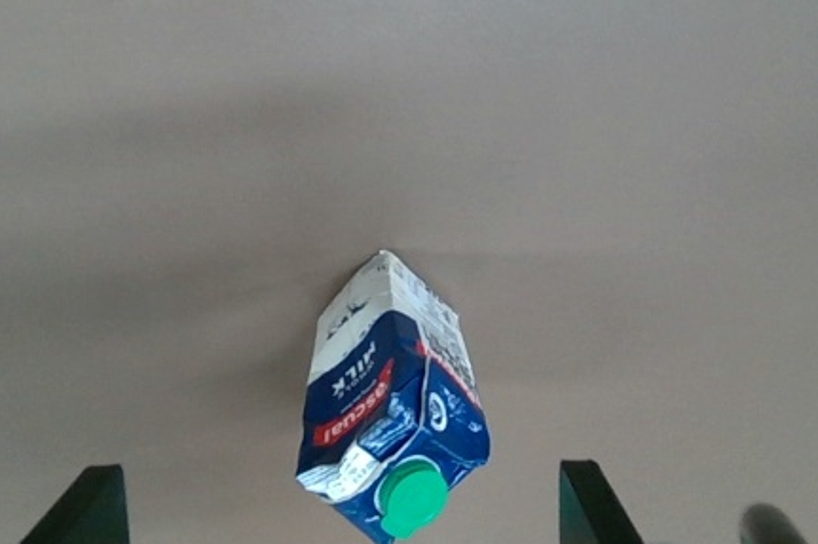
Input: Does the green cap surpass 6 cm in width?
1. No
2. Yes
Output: 1
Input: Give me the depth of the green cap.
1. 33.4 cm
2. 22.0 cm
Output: 1
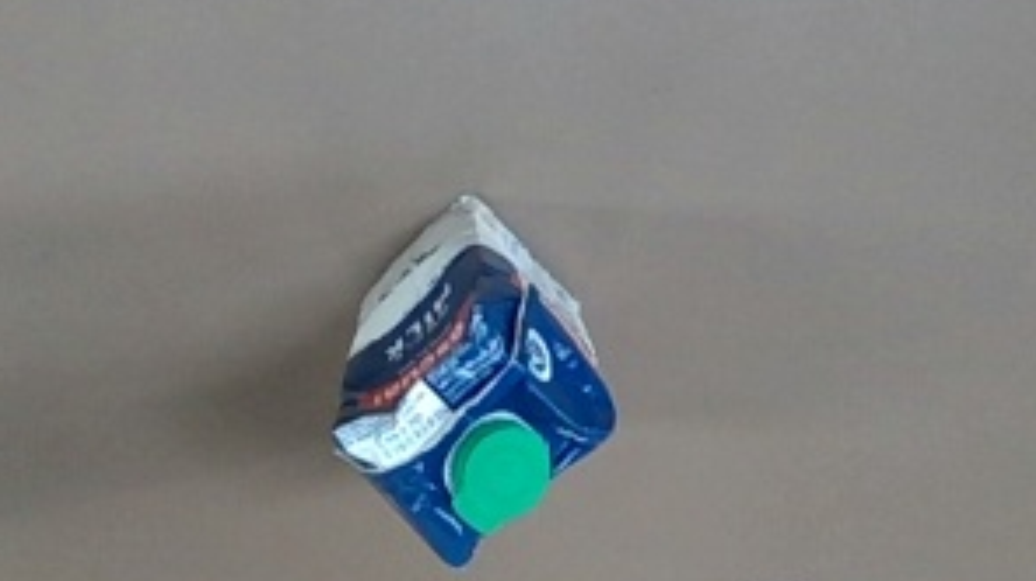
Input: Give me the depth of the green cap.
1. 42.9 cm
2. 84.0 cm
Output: 1
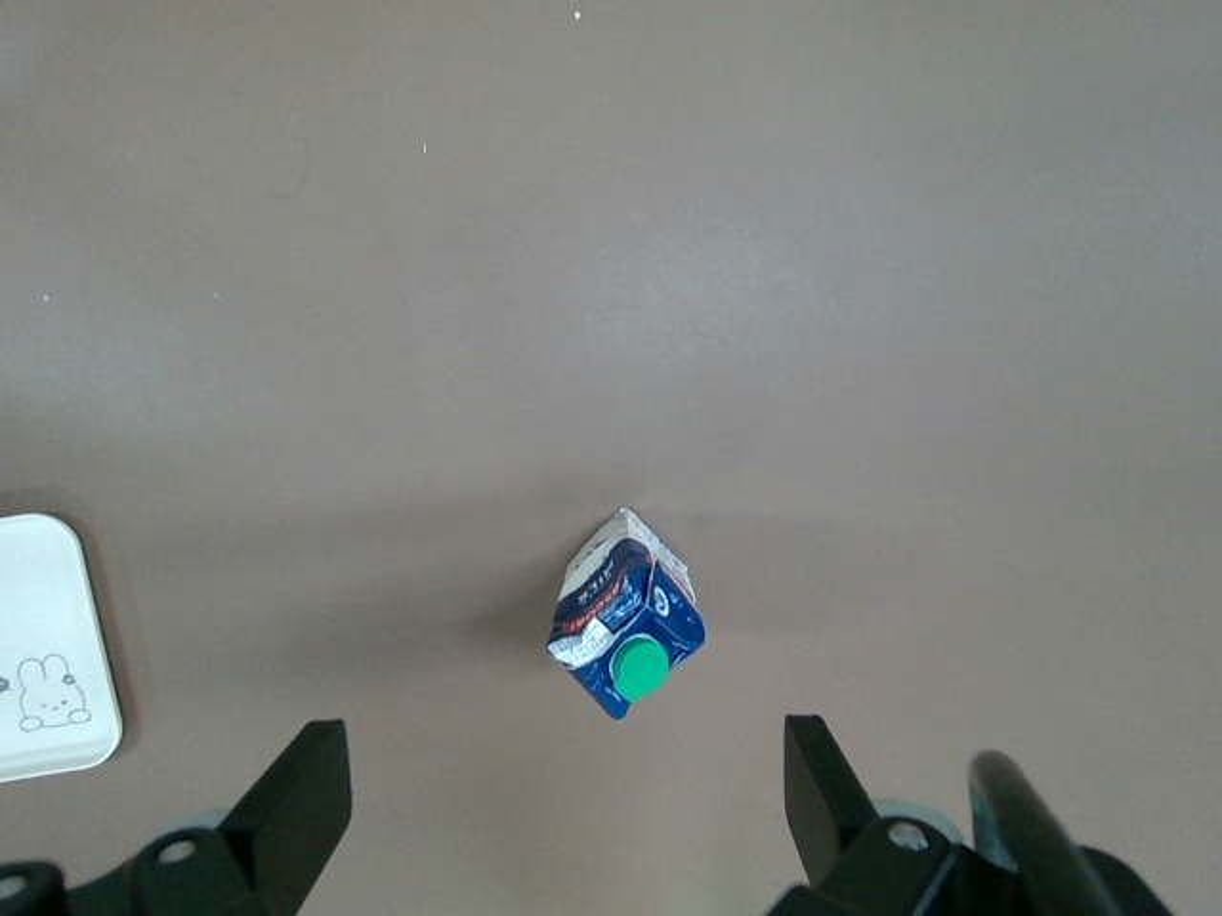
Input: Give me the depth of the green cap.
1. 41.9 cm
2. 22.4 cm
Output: 1
